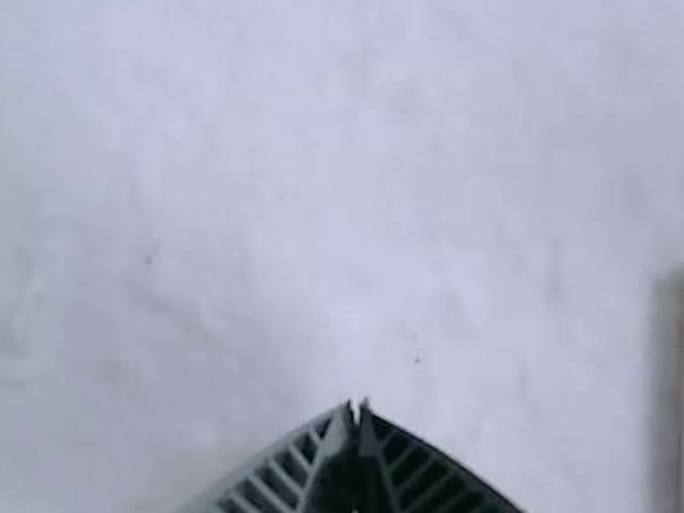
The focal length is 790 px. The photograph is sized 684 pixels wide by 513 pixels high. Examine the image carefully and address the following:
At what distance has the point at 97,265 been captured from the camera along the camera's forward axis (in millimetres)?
139

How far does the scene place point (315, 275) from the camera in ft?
0.452

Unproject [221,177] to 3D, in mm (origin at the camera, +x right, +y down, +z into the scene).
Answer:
(-21, -13, 138)

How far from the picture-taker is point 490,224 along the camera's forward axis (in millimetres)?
137

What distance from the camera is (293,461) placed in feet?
0.380

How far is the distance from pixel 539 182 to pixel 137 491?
0.290ft

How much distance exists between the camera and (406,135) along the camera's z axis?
13.7 centimetres

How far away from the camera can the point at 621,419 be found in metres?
0.138

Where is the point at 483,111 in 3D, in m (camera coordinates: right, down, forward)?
(0.024, -0.025, 0.136)

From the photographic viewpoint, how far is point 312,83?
0.448ft

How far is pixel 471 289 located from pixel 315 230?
0.029m

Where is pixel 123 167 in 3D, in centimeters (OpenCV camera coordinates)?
(-3.7, -1.5, 13.8)

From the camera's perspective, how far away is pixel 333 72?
13.6 centimetres

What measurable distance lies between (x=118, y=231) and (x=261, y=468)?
5.1cm

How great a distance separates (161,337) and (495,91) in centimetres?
7.1

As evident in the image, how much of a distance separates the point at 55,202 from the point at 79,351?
1.02 inches

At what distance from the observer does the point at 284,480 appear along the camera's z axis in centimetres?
11.0

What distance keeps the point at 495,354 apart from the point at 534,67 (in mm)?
50
